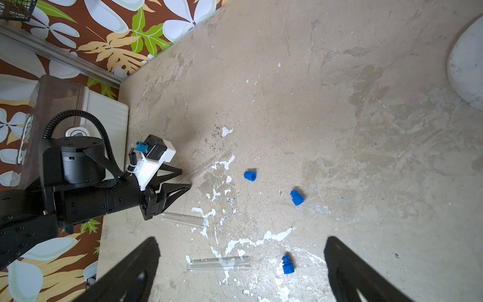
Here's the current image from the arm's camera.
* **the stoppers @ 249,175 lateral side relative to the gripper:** Right.
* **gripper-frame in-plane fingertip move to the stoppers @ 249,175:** 14 mm right, then 88 mm down.
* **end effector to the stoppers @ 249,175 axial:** 195 mm.
